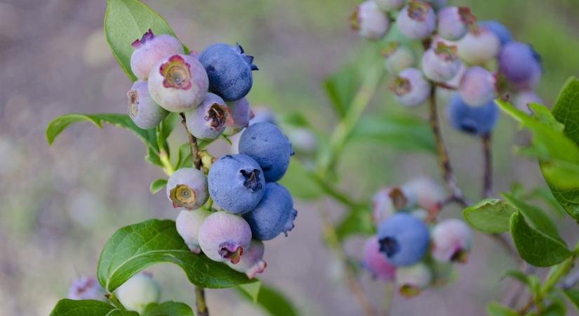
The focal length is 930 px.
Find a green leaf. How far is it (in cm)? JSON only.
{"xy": [154, 251], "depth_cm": 19.4}
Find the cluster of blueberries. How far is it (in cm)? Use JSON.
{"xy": [413, 237], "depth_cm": 24.2}
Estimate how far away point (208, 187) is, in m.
0.188
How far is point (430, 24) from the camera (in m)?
0.224
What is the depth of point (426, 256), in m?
0.252
